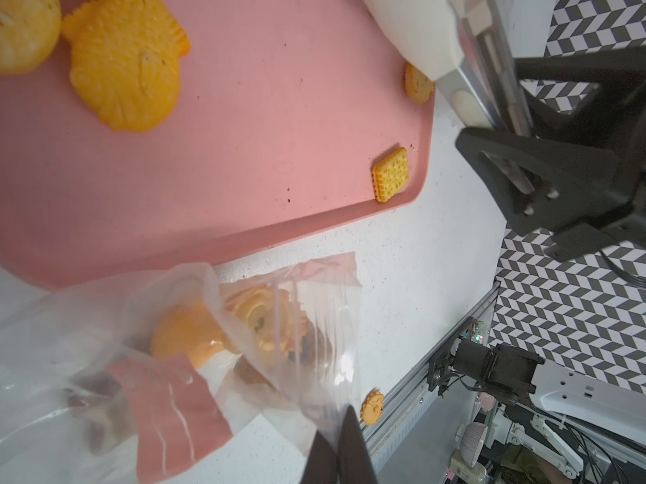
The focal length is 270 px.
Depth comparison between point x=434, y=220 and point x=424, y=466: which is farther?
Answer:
point x=424, y=466
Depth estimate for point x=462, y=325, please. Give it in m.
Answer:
0.570 m
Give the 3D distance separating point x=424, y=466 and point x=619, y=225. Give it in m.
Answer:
0.642 m
